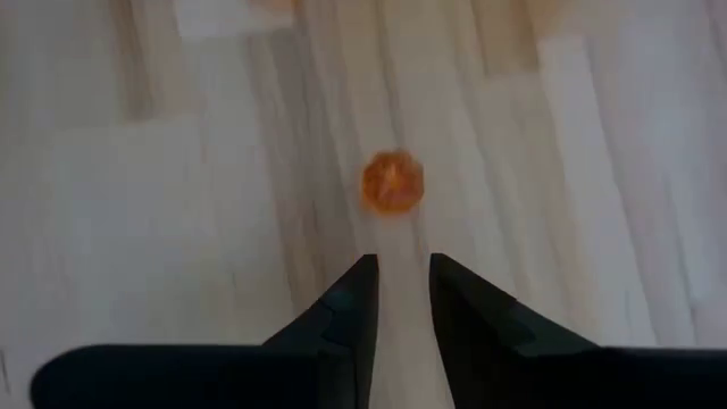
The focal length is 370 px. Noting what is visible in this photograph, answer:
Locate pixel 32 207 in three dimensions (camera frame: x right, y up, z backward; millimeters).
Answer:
(-109, 0, -119)

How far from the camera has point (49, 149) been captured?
0.395ft

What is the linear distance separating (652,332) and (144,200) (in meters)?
0.205

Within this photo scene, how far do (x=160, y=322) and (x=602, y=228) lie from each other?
173 mm

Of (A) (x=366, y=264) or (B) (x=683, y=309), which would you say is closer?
(A) (x=366, y=264)

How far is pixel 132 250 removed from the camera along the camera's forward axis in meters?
0.123

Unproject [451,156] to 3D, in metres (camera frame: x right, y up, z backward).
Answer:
(0.033, 0.019, -0.143)

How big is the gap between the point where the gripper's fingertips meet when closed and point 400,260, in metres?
0.029

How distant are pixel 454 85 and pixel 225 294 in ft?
0.380

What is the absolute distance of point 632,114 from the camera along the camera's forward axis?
0.158 meters

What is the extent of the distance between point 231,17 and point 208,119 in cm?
3.9

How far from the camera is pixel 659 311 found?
0.155 metres

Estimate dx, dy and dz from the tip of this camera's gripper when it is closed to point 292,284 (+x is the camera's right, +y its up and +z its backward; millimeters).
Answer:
(-37, -9, -22)

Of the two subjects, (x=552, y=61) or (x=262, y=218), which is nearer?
(x=262, y=218)

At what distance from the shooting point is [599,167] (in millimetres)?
154

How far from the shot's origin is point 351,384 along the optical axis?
63 millimetres

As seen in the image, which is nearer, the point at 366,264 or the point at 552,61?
the point at 366,264

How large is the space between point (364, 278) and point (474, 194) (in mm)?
75

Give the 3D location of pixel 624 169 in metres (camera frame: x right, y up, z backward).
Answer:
(0.110, 0.015, -0.156)

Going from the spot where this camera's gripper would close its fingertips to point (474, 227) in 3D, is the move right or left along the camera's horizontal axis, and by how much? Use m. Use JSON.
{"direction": "right", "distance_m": 0.031}

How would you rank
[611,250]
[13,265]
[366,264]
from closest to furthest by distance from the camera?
1. [366,264]
2. [13,265]
3. [611,250]

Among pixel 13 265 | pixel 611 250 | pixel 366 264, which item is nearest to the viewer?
pixel 366 264

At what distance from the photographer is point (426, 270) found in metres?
0.139

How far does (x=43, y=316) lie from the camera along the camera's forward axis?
0.385 feet

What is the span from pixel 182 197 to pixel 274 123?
0.134 ft

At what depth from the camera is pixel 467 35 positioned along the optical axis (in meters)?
0.147

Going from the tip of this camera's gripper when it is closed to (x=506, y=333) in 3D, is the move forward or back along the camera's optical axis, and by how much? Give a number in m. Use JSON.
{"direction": "back", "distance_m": 0.047}
